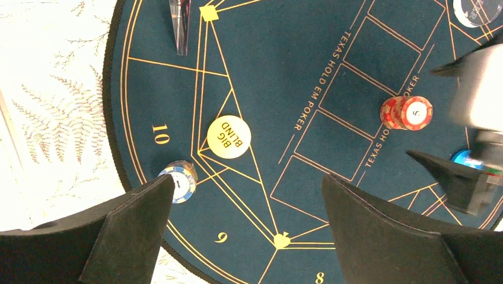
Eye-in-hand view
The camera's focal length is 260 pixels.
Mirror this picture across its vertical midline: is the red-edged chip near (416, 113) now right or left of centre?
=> left
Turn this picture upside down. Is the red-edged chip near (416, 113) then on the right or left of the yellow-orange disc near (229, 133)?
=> left
